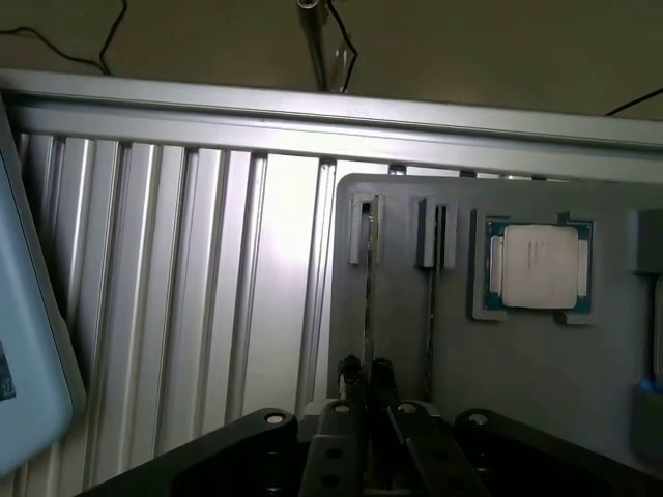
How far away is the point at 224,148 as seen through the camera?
233mm

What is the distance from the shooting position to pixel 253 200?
23.3 centimetres

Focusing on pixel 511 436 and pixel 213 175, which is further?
pixel 213 175

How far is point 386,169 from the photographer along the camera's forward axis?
22.8 cm

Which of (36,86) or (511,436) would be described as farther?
(36,86)

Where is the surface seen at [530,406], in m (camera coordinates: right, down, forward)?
(0.107, 0.082, 0.215)

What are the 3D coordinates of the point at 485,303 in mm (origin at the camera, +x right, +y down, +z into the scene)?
(80, 26, 209)

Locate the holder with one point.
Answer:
[540, 383]

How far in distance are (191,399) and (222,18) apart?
1.167m

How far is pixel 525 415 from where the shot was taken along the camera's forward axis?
21.5 centimetres

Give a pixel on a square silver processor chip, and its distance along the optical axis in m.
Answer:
(540, 267), 0.204 m

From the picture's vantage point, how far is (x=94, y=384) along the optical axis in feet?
0.751

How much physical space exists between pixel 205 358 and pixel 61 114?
16.4 centimetres

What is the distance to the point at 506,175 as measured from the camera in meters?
0.225

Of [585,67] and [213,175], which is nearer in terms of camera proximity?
[213,175]

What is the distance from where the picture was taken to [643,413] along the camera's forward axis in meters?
0.201

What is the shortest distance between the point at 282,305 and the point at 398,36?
3.536 feet

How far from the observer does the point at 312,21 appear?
0.433 meters

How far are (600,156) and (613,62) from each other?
1146 millimetres

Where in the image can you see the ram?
(368, 291)
